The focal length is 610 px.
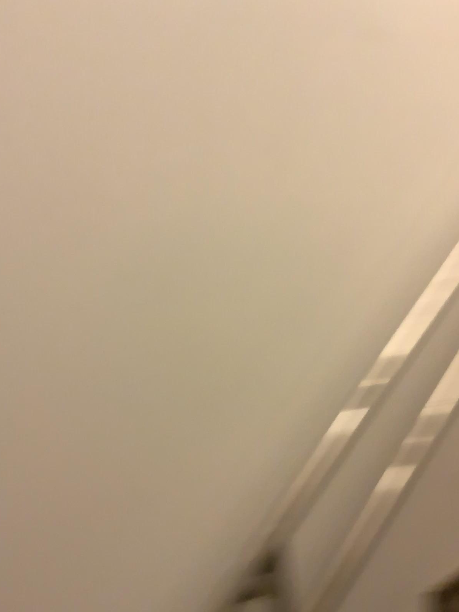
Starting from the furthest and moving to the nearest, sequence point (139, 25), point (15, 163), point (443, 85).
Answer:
1. point (443, 85)
2. point (139, 25)
3. point (15, 163)

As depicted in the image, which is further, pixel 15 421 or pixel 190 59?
pixel 190 59

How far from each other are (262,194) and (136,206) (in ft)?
0.77

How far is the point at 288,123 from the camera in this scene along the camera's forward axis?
1.05 meters

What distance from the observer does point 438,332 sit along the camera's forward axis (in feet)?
4.22

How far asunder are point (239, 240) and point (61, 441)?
0.42 metres

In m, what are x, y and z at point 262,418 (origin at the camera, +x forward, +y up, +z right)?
(1.04, -0.19, 0.06)

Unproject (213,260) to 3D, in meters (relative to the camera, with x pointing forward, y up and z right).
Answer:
(0.97, 0.07, -0.02)

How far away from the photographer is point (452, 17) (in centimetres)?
129

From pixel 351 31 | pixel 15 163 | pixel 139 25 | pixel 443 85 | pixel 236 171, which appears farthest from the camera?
pixel 443 85

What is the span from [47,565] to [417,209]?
940 mm

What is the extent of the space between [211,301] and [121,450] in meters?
0.27

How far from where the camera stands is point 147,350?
2.99ft

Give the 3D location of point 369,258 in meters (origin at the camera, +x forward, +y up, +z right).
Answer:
(1.17, 0.09, 0.27)

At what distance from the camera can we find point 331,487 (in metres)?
1.13

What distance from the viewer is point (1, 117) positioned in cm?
79

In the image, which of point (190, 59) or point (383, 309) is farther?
point (383, 309)

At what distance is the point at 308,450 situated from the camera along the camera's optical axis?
1100mm

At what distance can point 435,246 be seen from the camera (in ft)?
4.21

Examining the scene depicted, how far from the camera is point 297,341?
3.53ft

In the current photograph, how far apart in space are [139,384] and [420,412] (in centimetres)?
65

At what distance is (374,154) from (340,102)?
12 cm
